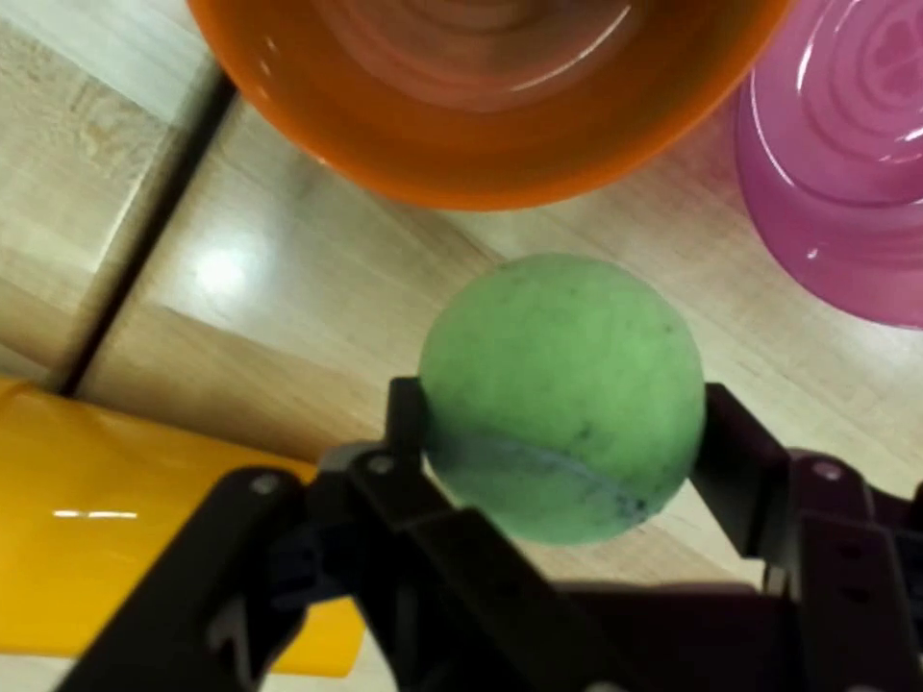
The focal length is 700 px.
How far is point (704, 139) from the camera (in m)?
0.20
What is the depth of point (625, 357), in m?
0.14
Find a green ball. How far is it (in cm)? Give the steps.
Pixel: (562, 385)
Edges: (548, 254), (578, 542)
Size in the image = √((578 − 548)² + (542 − 254)²) = 290 px
Real size ≈ 6.2 cm
Depth = focal length × real size ÷ size in the image = 700 × 6.2 ÷ 290 = 15.0 cm
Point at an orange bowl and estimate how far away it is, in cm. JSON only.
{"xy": [443, 157], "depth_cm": 16.1}
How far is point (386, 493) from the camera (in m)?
0.11
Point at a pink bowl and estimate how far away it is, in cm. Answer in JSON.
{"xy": [891, 131], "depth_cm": 19.2}
